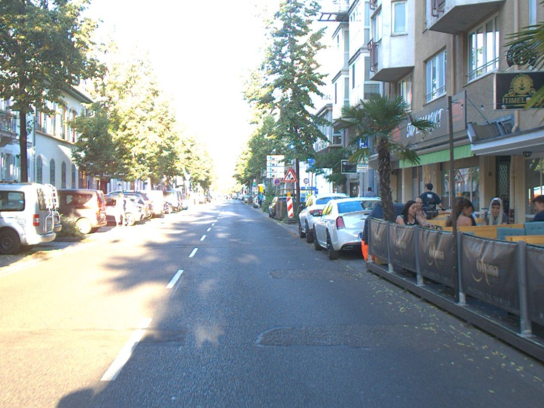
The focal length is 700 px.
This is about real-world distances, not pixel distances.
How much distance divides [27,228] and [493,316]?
546 inches

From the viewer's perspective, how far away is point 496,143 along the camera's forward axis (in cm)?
1745

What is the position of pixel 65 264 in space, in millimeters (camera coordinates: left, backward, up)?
(4860, -16408, -1359)

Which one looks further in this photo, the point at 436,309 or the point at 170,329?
the point at 436,309

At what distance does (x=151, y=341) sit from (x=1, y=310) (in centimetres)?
314

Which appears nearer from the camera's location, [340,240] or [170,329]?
[170,329]

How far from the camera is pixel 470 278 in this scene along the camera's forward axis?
8743mm

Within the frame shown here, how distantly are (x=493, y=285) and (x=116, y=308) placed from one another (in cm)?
493

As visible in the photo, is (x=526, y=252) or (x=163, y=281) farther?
(x=163, y=281)

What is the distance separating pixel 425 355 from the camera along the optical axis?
6.95 m

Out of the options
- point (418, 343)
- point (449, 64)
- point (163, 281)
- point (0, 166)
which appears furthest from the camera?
point (0, 166)

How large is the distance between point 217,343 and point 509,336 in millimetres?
3072

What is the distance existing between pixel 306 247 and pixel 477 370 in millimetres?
15377

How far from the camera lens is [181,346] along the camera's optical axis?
23.9ft

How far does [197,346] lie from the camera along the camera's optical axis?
727 cm

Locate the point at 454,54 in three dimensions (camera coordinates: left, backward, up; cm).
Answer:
(-625, -2425, 490)

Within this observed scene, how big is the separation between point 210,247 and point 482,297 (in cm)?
1316

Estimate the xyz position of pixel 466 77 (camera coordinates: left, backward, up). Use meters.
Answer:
(-6.44, -23.46, 3.99)

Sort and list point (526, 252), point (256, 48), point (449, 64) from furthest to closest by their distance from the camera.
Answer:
point (256, 48) → point (449, 64) → point (526, 252)

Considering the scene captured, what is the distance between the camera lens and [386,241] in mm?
13503

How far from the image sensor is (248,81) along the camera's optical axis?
4156cm

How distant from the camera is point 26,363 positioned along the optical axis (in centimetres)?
656

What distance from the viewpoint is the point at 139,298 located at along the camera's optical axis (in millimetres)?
10704
